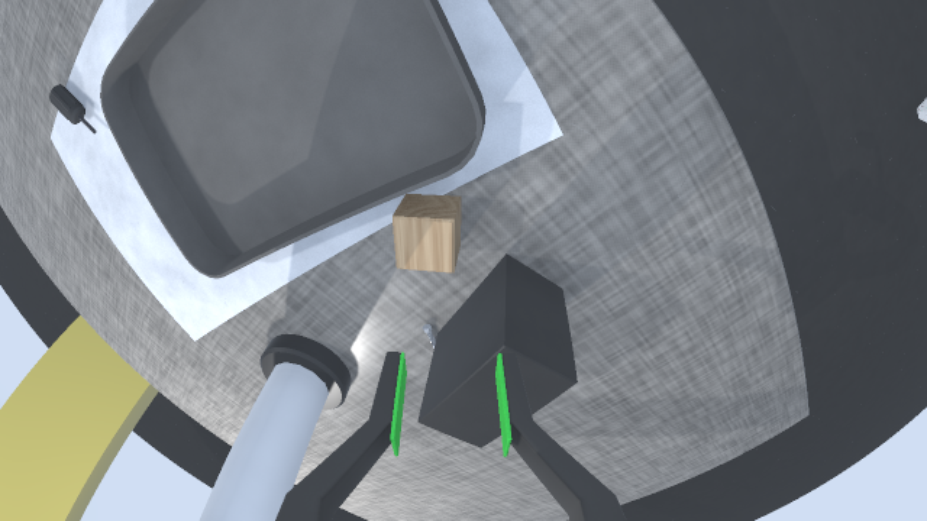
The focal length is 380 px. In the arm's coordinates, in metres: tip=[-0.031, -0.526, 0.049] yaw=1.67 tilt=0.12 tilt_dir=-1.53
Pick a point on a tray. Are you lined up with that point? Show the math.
Tray: at (286, 116)
Spot straight below the gripper: (477, 209)
Error right in the picture ≈ -0.119 m
Error up in the picture ≈ 0.059 m
Picture right, in the arm's axes = (cos(yaw), sin(yaw)) = (cos(1.67), sin(1.67)) = (-0.099, 0.995)
Picture up, in the arm's axes = (-sin(yaw), cos(yaw)) = (-0.995, -0.099)
Move = error right × picture right + error up × picture up = -0.119 × (-0.099, 0.995) + 0.059 × (-0.995, -0.099) = (-0.047, -0.124) m
New position = tip + move = (-0.031, -0.526) + (-0.047, -0.124) = (-0.078, -0.650) m
Distance to move = √((-0.047)² + (-0.124)²) = 0.133 m
Lined up (within 0.02 m)? 0.133 ≥ 0.02, so no
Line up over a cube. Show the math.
Cube: at (428, 232)
Spot straight below the gripper: (477, 209)
Error right in the picture ≈ -0.024 m
Error up in the picture ≈ 0.000 m
Picture right, in the arm's axes = (cos(yaw), sin(yaw)) = (cos(1.67), sin(1.67)) = (-0.099, 0.995)
Picture up, in the arm's axes = (-sin(yaw), cos(yaw)) = (-0.995, -0.099)
Move = error right × picture right + error up × picture up = -0.024 × (-0.099, 0.995) + 0.000 × (-0.995, -0.099) = (0.002, -0.024) m
New position = tip + move = (-0.031, -0.526) + (0.002, -0.024) = (-0.029, -0.550) m
Distance to move = √(0.002² + (-0.024)²) = 0.024 m
Lined up to begin with (within 0.02 m)? 0.024 ≥ 0.02, so no
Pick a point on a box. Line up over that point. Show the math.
Box: at (487, 330)
Spot straight below the gripper: (477, 209)
Error right in the picture ≈ 0.012 m
Error up in the picture ≈ -0.043 m
Picture right, in the arm's axes = (cos(yaw), sin(yaw)) = (cos(1.67), sin(1.67)) = (-0.099, 0.995)
Picture up, in the arm's axes = (-sin(yaw), cos(yaw)) = (-0.995, -0.099)
Move = error right × picture right + error up × picture up = 0.012 × (-0.099, 0.995) + (-0.043) × (-0.995, -0.099) = (0.042, 0.016) m
New position = tip + move = (-0.031, -0.526) + (0.042, 0.016) = (0.011, -0.510) m
Distance to move = √(0.042² + 0.016²) = 0.045 m
Lined up to begin with (within 0.02 m)? 0.045 ≥ 0.02, so no
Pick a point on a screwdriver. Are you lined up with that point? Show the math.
Screwdriver: at (71, 107)
Spot straight below the gripper: (477, 209)
Error right in the picture ≈ -0.364 m
Error up in the picture ≈ 0.103 m
Picture right, in the arm's axes = (cos(yaw), sin(yaw)) = (cos(1.67), sin(1.67)) = (-0.099, 0.995)
Picture up, in the arm's axes = (-sin(yaw), cos(yaw)) = (-0.995, -0.099)
Move = error right × picture right + error up × picture up = -0.364 × (-0.099, 0.995) + 0.103 × (-0.995, -0.099) = (-0.066, -0.372) m
New position = tip + move = (-0.031, -0.526) + (-0.066, -0.372) = (-0.097, -0.898) m
Distance to move = √((-0.066)² + (-0.372)²) = 0.378 m
Lined up (within 0.02 m)? 0.378 ≥ 0.02, so no
